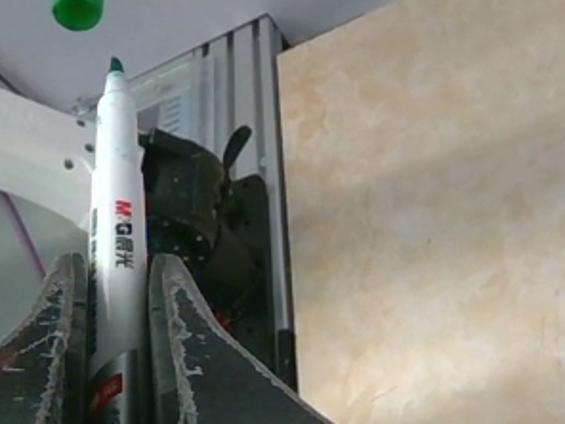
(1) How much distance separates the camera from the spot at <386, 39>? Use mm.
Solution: 735 millimeters, roughly.
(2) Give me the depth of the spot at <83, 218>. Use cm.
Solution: Somewhere near 53.5 centimeters.
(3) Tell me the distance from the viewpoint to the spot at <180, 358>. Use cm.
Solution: Approximately 9.3 centimeters.
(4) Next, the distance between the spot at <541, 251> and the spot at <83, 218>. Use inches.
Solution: Estimated: 11.6 inches.
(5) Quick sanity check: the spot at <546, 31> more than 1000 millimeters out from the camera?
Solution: no
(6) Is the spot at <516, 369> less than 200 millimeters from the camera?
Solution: no
